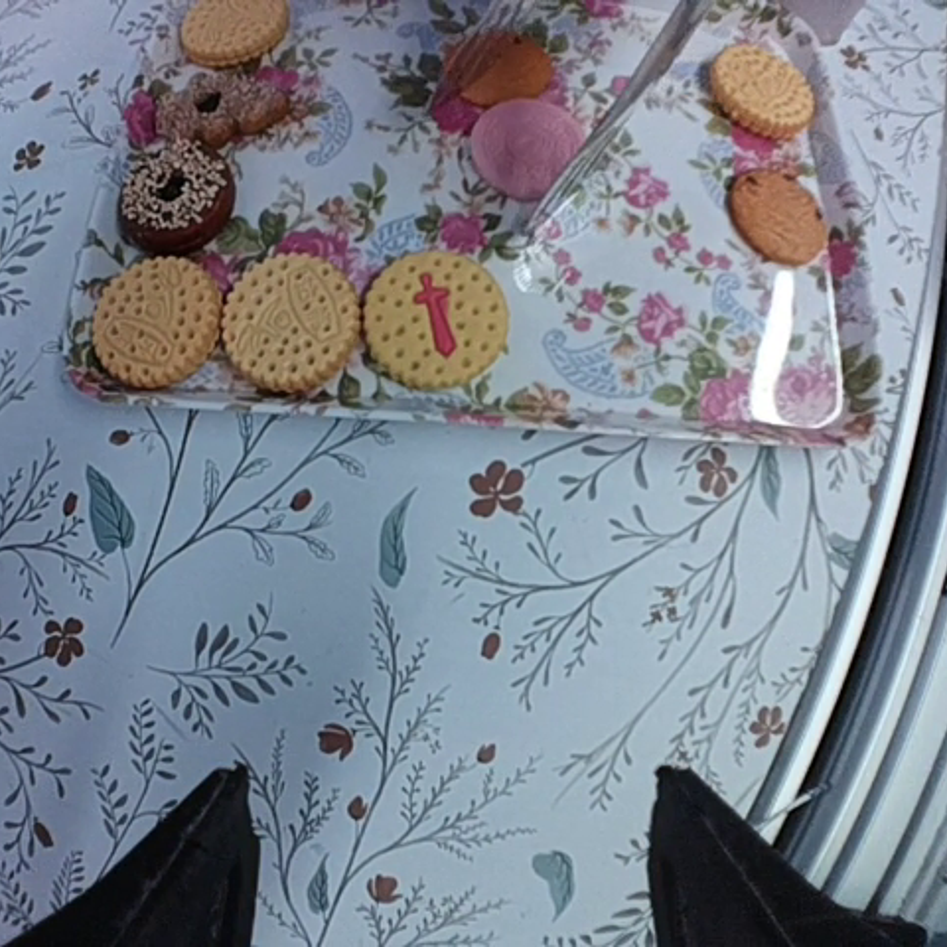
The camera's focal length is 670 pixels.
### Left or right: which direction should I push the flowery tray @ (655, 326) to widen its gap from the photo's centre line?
right

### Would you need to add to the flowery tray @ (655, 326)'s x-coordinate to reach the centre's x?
no

